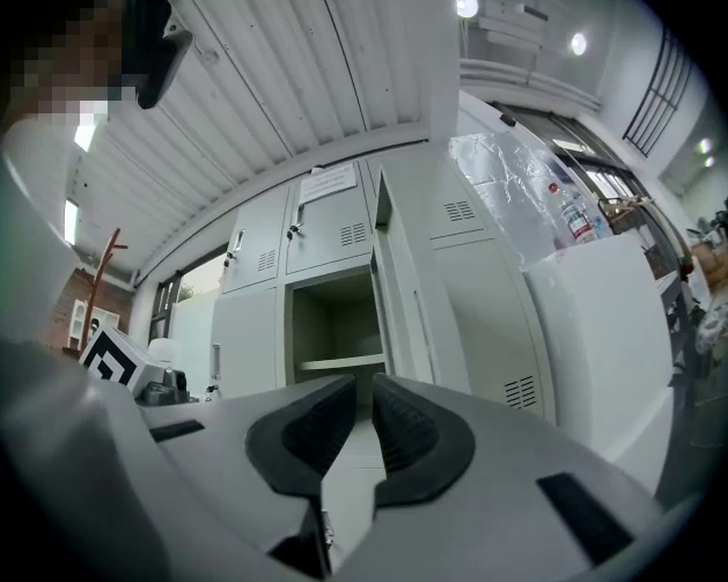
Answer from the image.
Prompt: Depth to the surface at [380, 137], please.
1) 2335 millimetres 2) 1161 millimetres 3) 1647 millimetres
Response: 2

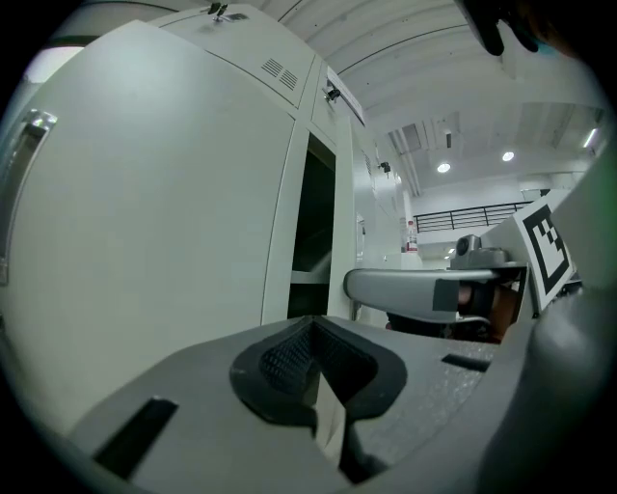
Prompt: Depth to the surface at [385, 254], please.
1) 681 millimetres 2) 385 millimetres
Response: 2

